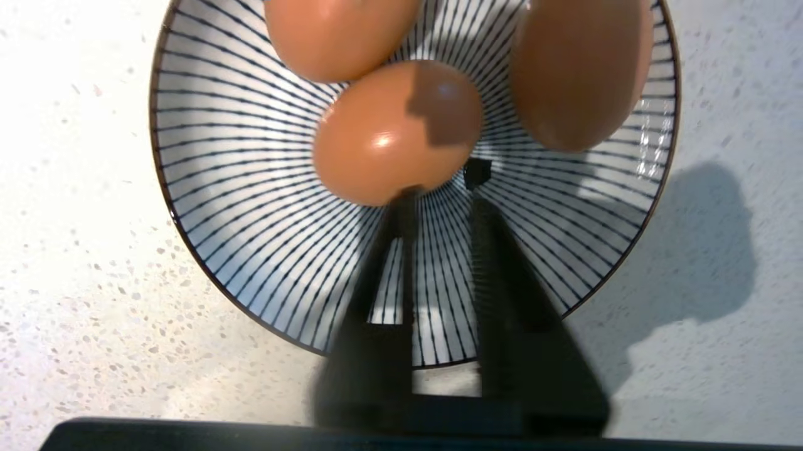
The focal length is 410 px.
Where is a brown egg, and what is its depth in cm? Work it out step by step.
Position in the image: (399, 127)
Edges: (313, 158), (481, 104)
Size in pixels = √((481 − 313)² + (158 − 104)²) = 176 px
Actual size ≈ 5.3 cm
Distance = focal length × actual size ÷ size in pixels = 410 × 5.3 ÷ 176 = 12.3 cm
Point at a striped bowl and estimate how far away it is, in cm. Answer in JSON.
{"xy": [277, 237], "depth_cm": 16.9}
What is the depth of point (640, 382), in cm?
23.8
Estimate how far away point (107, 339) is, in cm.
19.3
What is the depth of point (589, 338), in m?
0.221
